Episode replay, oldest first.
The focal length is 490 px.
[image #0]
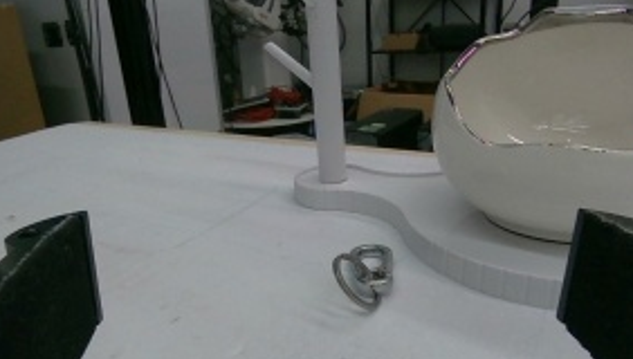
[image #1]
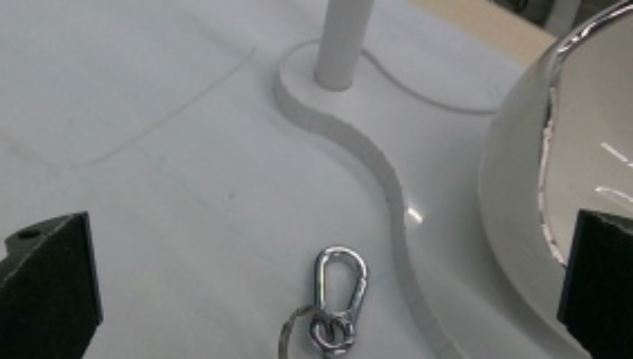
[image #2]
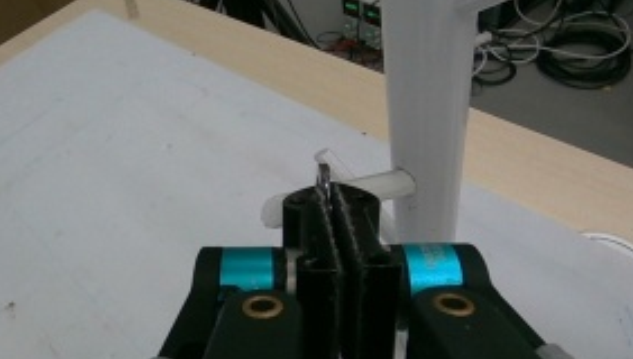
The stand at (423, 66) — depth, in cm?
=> 10.8 centimetres from the camera.
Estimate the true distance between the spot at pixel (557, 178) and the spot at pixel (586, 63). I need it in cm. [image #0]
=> Straight line: 10.5 centimetres.
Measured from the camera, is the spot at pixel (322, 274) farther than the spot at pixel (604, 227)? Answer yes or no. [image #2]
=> No
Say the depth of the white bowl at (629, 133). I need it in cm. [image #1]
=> The white bowl at (629, 133) sits about 20.3 centimetres away.
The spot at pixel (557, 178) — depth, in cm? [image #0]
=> Depth: 22.2 centimetres.
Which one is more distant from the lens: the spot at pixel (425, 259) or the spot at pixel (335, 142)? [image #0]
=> The farther one is the spot at pixel (335, 142).
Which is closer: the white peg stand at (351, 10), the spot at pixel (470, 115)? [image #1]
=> The white peg stand at (351, 10), I think.
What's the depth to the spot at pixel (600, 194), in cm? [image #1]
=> About 20.4 centimetres from the camera.
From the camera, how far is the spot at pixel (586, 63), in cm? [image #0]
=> Roughly 29.1 centimetres.
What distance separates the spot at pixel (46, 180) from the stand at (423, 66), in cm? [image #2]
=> approx 34.9 centimetres
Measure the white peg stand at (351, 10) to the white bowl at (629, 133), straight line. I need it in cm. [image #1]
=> Approximately 12.4 centimetres.
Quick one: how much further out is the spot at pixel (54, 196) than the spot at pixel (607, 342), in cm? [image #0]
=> That's about 32.2 centimetres.
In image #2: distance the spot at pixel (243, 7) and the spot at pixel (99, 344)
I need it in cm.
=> Close to 130.6 centimetres.
